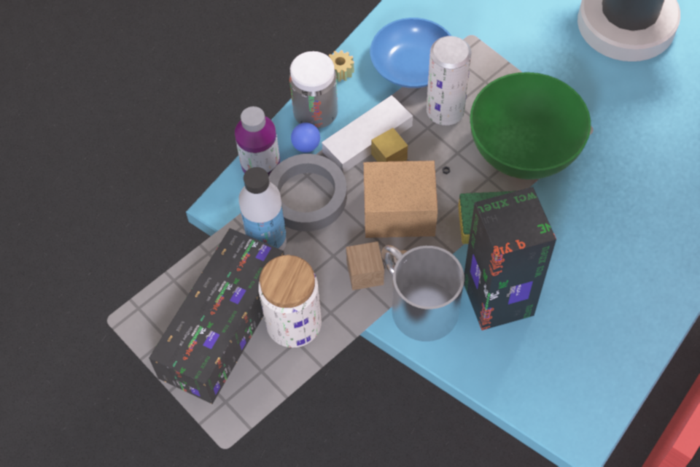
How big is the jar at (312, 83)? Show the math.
True size ~ 10.4 cm
Endpoints: (311, 51), (315, 126)
Size in pixels = sqrt((315 - 311)**2 + (126 - 51)**2) = 75 px
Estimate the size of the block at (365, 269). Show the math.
True size ~ 5.5 cm
Endpoints: (361, 245), (369, 287)
Size in pixels = sqrt((369 - 361)**2 + (287 - 245)**2) = 43 px
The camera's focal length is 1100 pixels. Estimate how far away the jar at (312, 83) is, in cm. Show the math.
Distance from the camera = focal length * true size / size in pixels = 1100 * 10.4 / 75 = 152.5 cm
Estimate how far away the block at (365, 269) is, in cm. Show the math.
Distance from the camera = focal length * true size / size in pixels = 1100 * 5.5 / 43 = 140.7 cm
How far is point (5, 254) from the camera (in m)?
2.23
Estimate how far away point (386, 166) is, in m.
1.41
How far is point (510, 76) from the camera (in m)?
1.47
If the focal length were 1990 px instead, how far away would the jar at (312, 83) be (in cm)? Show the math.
Distance from the camera = focal length * true size / size in pixels = 1990 * 10.4 / 75 = 275.9 cm
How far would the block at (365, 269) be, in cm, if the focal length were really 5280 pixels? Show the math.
Distance from the camera = focal length * true size / size in pixels = 5280 * 5.5 / 43 = 675.3 cm
